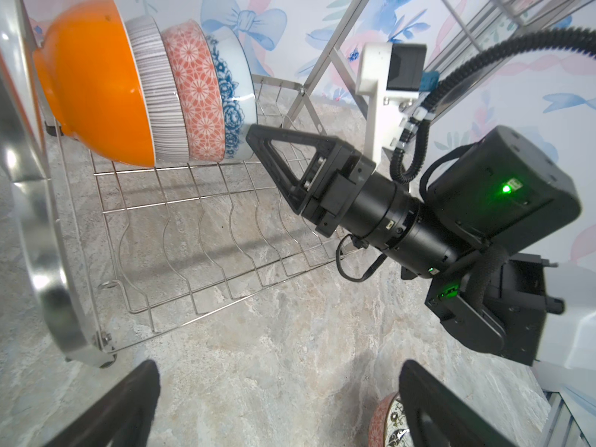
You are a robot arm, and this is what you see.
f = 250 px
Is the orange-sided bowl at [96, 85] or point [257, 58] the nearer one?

The orange-sided bowl at [96, 85].

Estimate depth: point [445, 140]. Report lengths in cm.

Estimated at 68.5 centimeters.

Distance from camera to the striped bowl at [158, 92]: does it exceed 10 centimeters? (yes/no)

Yes

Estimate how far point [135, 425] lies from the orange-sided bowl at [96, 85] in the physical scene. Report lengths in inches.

That's roughly 7.5 inches.

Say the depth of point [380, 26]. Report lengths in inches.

The depth is 20.5 inches.

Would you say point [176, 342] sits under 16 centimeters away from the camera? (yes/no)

No

